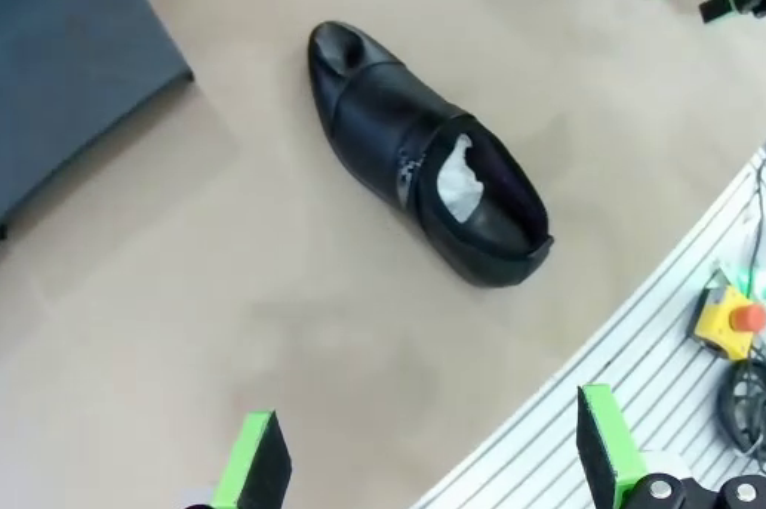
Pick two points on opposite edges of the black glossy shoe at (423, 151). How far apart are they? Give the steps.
Physical size ≈ 9.3 cm
Edges: (381, 197), (461, 110)
Apparent size = √((461 − 381)² + (197 − 110)²) = 118 px
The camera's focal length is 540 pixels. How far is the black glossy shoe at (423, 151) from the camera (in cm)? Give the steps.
Distance from the camera = focal length × physical size ÷ apparent size = 540 × 9.3 ÷ 118 = 42.6 cm
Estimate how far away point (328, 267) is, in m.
0.44
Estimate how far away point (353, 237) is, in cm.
44.8
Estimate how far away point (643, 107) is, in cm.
53.7
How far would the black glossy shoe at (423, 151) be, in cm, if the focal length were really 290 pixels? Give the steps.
Distance from the camera = focal length × physical size ÷ apparent size = 290 × 9.3 ÷ 118 = 22.9 cm
